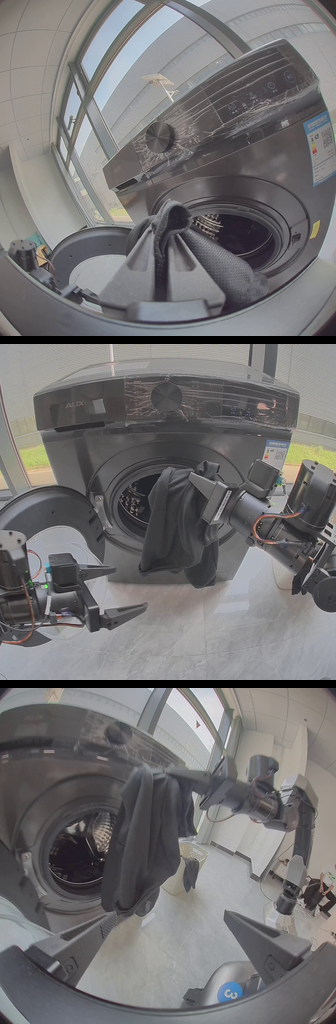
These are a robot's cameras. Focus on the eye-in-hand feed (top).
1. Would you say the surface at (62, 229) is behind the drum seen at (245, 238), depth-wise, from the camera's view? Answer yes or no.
Yes
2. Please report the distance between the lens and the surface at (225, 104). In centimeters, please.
14.3
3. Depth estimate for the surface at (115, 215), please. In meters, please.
1.998
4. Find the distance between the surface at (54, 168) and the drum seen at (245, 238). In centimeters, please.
448.7
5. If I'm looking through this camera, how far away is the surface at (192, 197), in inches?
9.4
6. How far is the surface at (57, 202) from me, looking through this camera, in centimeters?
234.0
